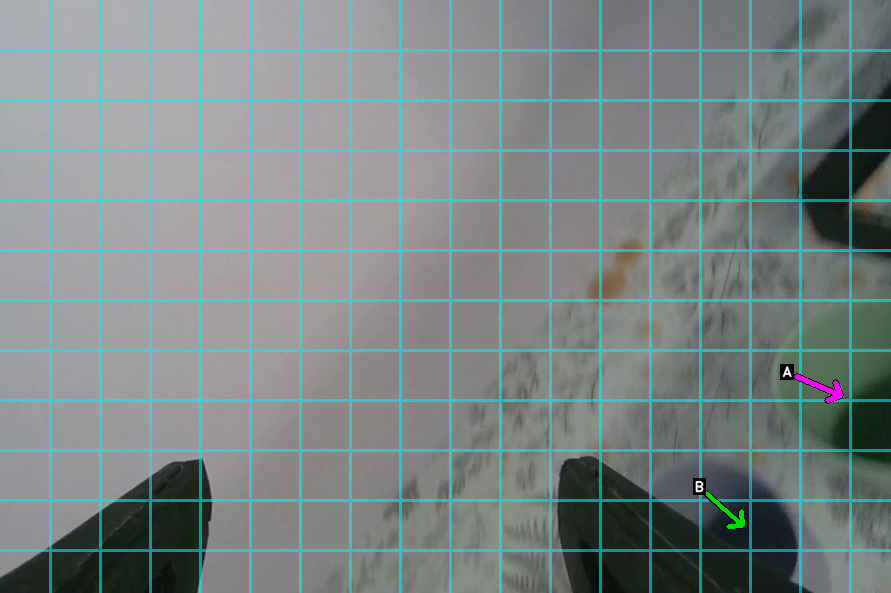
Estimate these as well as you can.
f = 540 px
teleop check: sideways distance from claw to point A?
Maybe 255 millimetres to the right.
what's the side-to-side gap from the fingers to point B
For point B: 225 millimetres to the right.
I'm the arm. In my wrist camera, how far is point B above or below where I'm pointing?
196 millimetres down.
